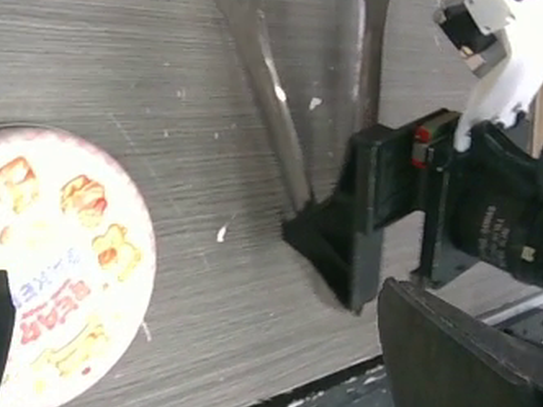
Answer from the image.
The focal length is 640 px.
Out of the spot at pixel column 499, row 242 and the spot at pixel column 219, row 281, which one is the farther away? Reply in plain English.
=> The spot at pixel column 219, row 281 is more distant.
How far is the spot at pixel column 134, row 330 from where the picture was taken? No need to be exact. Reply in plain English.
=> It's roughly 318 mm from the lens.
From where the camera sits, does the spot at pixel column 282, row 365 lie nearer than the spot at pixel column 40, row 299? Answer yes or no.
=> No
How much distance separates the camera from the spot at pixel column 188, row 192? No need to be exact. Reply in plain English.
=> 349 mm from the camera.
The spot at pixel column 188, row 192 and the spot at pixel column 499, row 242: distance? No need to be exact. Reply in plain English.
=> Roughly 158 mm.
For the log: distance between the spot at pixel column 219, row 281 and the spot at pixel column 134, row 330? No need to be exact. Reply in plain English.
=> approx 71 mm
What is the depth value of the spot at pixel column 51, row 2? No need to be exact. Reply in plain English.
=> It's roughly 278 mm from the lens.
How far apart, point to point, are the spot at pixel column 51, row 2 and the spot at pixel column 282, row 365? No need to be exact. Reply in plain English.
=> Best guess: 267 mm.
